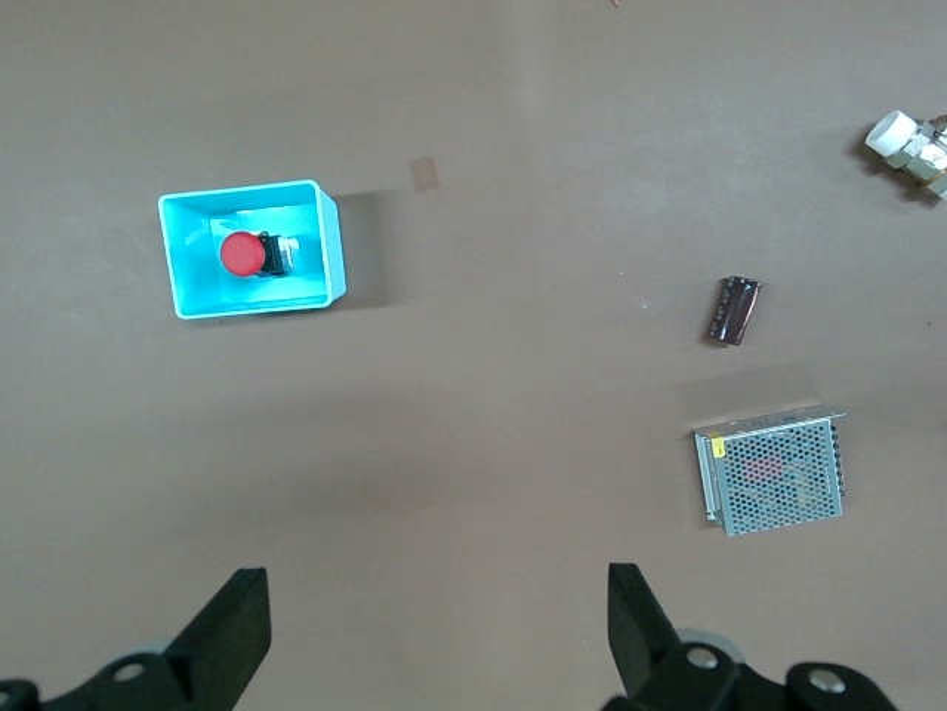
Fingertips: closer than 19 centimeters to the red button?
nope
